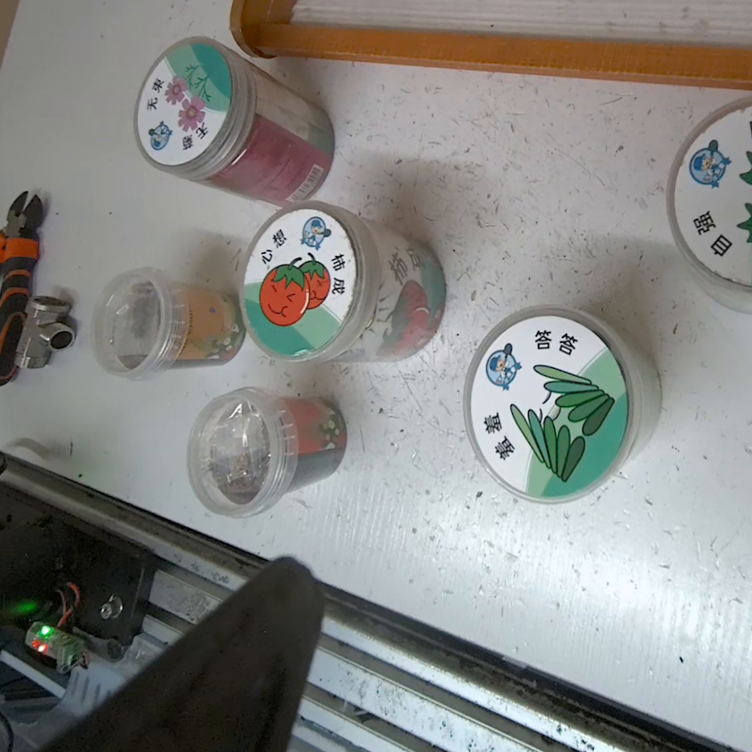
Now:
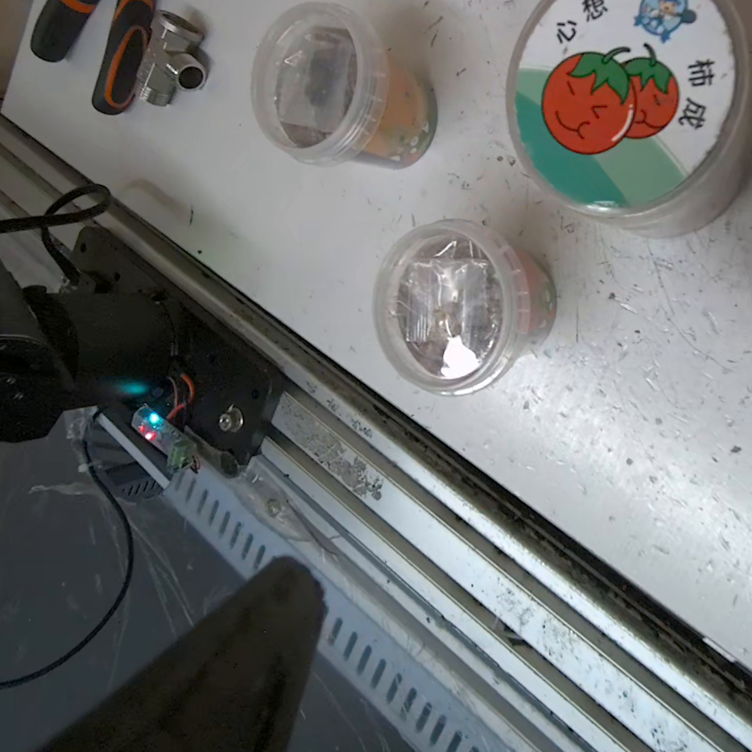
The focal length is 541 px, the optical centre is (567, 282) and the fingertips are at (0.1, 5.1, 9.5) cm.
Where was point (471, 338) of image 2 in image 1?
[258, 468]
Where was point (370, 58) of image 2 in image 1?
[171, 297]
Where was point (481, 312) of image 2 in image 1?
[262, 448]
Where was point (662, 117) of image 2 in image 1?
[323, 292]
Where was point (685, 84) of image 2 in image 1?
[331, 270]
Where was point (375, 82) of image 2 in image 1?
[176, 311]
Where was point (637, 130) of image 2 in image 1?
[312, 303]
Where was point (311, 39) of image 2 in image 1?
[133, 294]
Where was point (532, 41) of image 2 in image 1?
[249, 267]
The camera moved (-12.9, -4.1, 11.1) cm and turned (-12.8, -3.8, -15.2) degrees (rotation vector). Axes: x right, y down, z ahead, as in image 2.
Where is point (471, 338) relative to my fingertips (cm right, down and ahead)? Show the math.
Match in image 1: (258, 468)
Lens distortion: small
Without the rotation = (258, 468) rotated by (12.8, 3.8, 15.2) degrees = (293, 262)
Shift in x = 293 - 471 = -178 px
Pixels from centre = 293 - 567 = -274 px
Depth = (focal length * move right - pixels from centre * move ahead) / shift = (541 * (-12.9) - (-274) * 11.1) / (-178) = (-6978.9 - (-3041.4)) / (-178) = -3937.5 / (-178) = 22.1 cm
Right of the camera ≈ -3.9 cm
Down from the camera ≈ 2.1 cm
From the fingertips = (right, down, depth) - fingertips = (-3.9, 2.1, 22.1) - (0.1, 5.1, 9.5) = (-4.0, -3.0, 12.6) cm
Between the fingers? no
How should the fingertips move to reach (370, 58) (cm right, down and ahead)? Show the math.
Match in image 1: (171, 297)
Lens distortion: small
Without the rotation = (171, 297) rotated by (12.8, 3.8, 15.2) degrees = (235, 78)
Shift in x = 235 - 370 = -135 px
Pixels from centre = 235 - 567 = -332 px
Depth = (focal length * move right - pixels from centre * move ahead) / shift = (541 * (-12.9) - (-332) * 11.1) / (-135) = (-6978.9 - (-3685.2)) / (-135) = -3293.7 / (-135) = 24.4 cm
Right of the camera ≈ -8.9 cm
Down from the camera ≈ -9.4 cm
From the fingertips = (right, down, depth) - fingertips = (-8.9, -9.4, 24.4) - (0.1, 5.1, 9.5) = (-9.0, -14.5, 14.9) cm
Between the fingers? no
